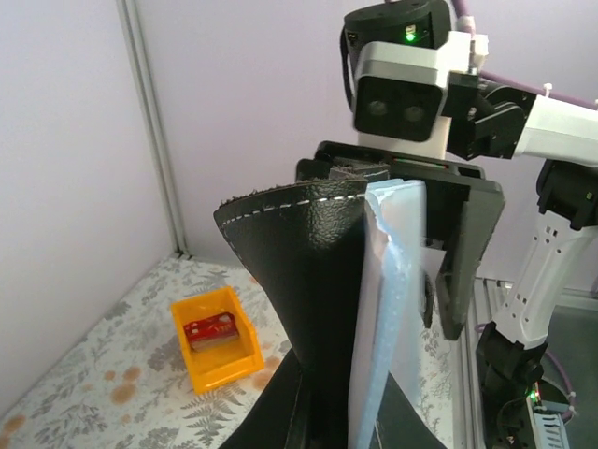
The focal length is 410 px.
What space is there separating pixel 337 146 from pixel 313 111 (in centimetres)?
61.5

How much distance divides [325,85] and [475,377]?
0.607 metres

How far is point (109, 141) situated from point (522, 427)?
0.893 m

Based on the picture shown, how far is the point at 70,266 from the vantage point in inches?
30.53

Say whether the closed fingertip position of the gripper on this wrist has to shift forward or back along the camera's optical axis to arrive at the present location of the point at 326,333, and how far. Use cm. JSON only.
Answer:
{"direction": "back", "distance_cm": 1.9}

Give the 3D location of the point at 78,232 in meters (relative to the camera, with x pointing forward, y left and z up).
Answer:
(0.781, 0.412, -0.015)

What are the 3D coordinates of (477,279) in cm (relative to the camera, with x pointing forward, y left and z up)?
(90.8, -41.4, -12.6)

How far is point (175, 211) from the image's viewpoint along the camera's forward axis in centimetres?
104.6

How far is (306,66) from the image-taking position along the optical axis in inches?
30.86

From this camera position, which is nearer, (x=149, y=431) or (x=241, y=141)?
(x=149, y=431)

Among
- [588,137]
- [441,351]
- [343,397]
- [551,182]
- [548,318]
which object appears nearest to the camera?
[343,397]

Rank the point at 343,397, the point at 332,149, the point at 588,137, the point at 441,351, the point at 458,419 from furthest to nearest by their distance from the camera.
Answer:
the point at 441,351
the point at 458,419
the point at 588,137
the point at 332,149
the point at 343,397

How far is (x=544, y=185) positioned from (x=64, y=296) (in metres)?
0.814

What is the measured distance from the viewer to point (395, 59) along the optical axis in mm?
185

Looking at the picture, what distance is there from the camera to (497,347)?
22.83 inches

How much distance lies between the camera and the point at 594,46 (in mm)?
621

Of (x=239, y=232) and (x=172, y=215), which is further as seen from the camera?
(x=172, y=215)

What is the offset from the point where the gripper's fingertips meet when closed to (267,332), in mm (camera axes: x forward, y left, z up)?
(711, 69, -179)

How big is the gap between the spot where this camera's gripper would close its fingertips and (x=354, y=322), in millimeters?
26

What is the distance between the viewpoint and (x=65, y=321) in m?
0.779

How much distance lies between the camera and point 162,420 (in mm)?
655

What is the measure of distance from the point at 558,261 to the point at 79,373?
796 millimetres

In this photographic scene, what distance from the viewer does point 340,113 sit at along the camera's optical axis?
2.658 ft

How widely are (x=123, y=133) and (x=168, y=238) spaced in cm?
30.7

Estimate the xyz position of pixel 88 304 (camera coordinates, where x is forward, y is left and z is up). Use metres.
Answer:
(0.828, 0.417, -0.158)

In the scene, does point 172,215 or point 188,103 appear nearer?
point 188,103

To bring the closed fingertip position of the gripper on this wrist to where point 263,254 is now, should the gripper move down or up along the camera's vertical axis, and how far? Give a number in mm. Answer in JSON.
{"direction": "up", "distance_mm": 28}
